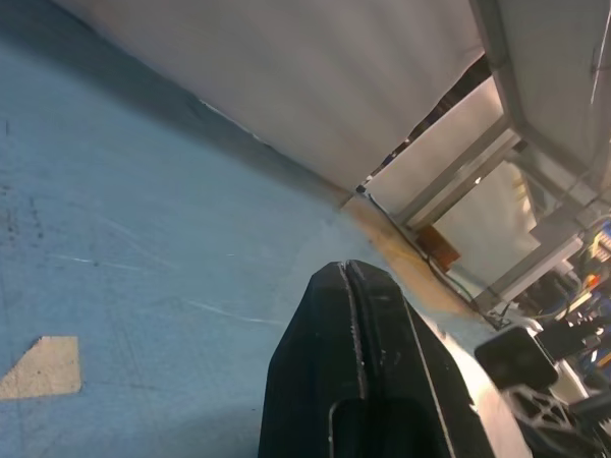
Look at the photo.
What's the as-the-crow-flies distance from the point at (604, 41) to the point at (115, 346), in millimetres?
670 mm
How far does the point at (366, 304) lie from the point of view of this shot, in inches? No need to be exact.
3 in
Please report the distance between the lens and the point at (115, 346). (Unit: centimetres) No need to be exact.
16 cm
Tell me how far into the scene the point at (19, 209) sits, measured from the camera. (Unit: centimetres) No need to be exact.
18 cm
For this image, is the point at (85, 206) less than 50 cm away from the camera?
yes
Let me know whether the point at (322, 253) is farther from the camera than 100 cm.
no
